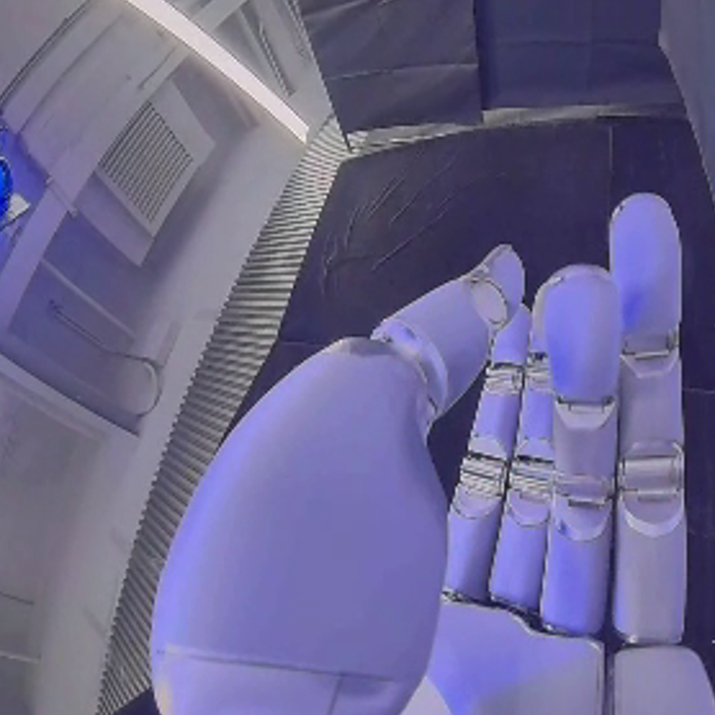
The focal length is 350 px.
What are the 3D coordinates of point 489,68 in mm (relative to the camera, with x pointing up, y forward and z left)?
(827, 1028, -424)

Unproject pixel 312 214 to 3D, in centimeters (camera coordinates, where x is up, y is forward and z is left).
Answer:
(48.4, 146.2, 19.8)

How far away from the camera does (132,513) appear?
133.9 cm

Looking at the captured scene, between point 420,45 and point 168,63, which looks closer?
point 420,45

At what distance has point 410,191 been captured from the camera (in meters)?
1.19

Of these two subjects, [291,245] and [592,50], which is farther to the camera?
[291,245]

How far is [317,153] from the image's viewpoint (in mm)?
1721

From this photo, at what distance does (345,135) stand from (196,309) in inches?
37.46

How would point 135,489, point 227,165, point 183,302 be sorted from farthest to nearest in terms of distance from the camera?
1. point 227,165
2. point 183,302
3. point 135,489

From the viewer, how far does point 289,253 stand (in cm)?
142.2

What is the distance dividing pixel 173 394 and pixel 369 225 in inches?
40.42

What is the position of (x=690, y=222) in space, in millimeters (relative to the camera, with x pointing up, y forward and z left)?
(312, 617, -835)

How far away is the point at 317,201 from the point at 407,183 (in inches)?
17.60

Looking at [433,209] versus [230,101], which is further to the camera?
[230,101]

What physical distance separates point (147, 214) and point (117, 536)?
4.334 ft

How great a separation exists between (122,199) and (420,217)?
1605mm

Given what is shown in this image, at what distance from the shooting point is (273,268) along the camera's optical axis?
4.726 ft

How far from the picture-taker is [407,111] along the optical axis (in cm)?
127.5

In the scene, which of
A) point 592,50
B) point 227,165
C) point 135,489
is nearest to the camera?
point 592,50

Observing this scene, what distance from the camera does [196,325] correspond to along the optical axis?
159.9 cm

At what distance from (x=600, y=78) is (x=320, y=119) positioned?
4.904 ft

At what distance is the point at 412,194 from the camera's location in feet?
3.87

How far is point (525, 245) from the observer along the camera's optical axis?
852 millimetres
